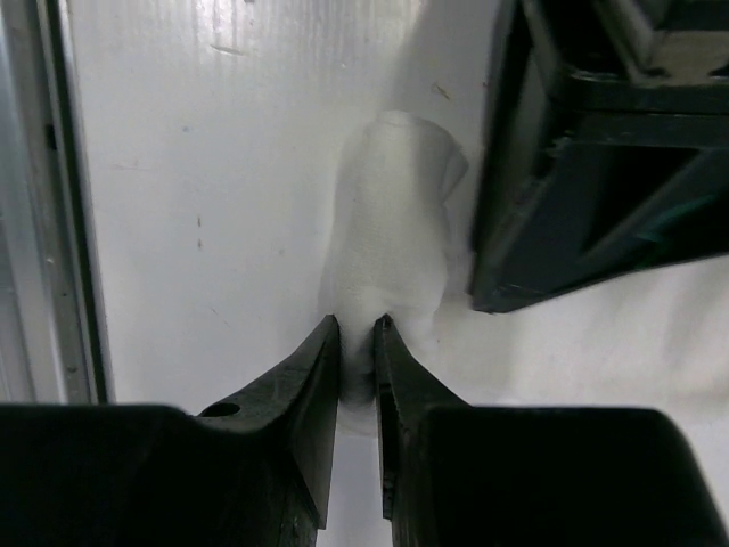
**Question:** How far from the camera would you say pixel 682,205 is (millimetres)?
**Answer:** Roughly 89 mm

**Question:** The white sock near 387,217: less than 100 mm from camera?
**Answer:** No

**Question:** what depth is pixel 78,367 at
I need it in millimetres.
**Answer:** Roughly 160 mm

**Question:** Straight-line distance, pixel 48,97 to the white sock near 387,217 (millimetres)?
**Answer:** Roughly 108 mm

**Question:** What's the depth to pixel 492,170 (millimetres)?
**Answer:** Roughly 133 mm

**Question:** Depth reading at pixel 48,97 (millimetres)?
**Answer:** Roughly 132 mm

**Question:** What's the depth of pixel 104,17 in this frame (millimetres)?
**Answer:** Roughly 126 mm

